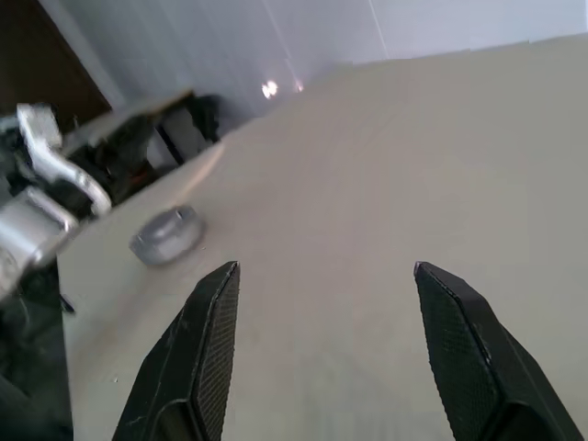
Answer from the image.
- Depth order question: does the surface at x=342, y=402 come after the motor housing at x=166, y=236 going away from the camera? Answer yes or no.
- No.
